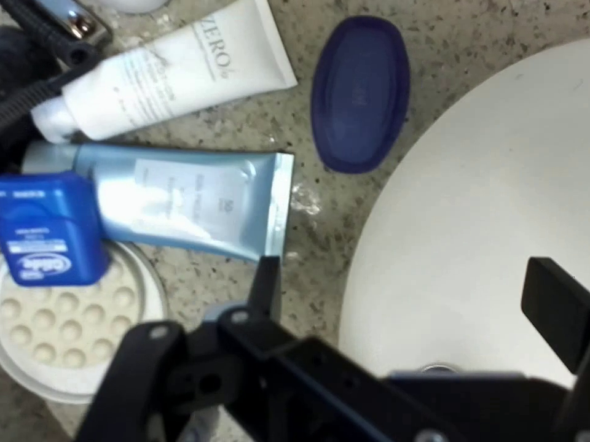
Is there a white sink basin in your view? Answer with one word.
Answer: Yes
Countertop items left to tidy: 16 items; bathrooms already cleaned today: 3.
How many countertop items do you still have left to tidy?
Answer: There are 16 items left to tidy.
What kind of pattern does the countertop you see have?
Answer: It has a speckled pattern with darker flecks scattered over a greyish-beige background.
Determine the additional camera distance of the light-blue tube seen at [184, 199] over the spot seen at [359, 96]. Give it in centimeters.
Answer: 5.0 centimeters
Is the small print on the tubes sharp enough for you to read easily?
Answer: No, the image is rather soft and most of the small print is blurry.
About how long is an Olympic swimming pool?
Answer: 50 metres
Estimate how far from the lens the surface at [475, 37] is. Give it in centimeters.
Answer: 20.4 centimeters
Measure the straight-line distance from the light-blue tube seen at [184, 199] to the spot seen at [359, 96]. Give it in centimeters.
Answer: 9.4 centimeters
